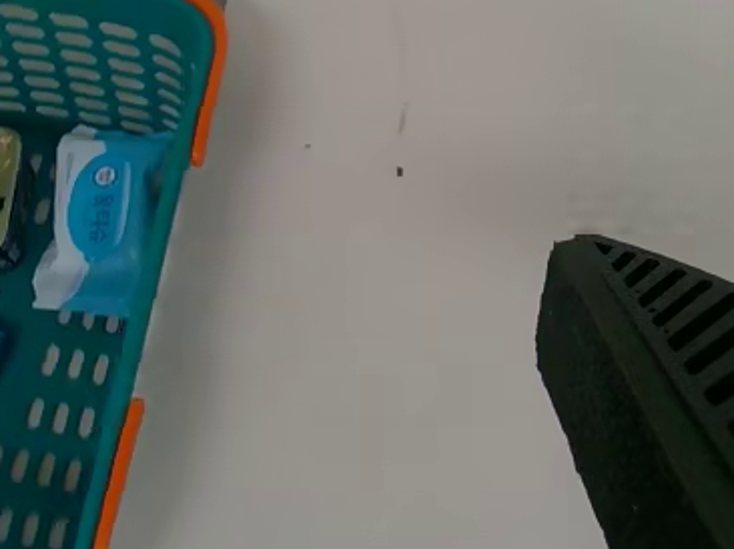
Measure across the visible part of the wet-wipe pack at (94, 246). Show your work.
Real span ≈ 13.2 cm
Endpoints: (82, 312), (115, 133)
Apparent span = √((115 − 82)² + (312 − 133)²) = 182 px
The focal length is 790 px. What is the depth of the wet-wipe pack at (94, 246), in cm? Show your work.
Depth = focal length × real span / apparent span = 790 × 13.2 / 182 = 57.3 cm
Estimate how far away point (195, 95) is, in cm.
42.0
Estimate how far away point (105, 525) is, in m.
0.335
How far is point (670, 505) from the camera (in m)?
0.074
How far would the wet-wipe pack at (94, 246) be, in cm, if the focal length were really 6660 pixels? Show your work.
Depth = focal length × real span / apparent span = 6660 × 13.2 / 182 = 483.0 cm
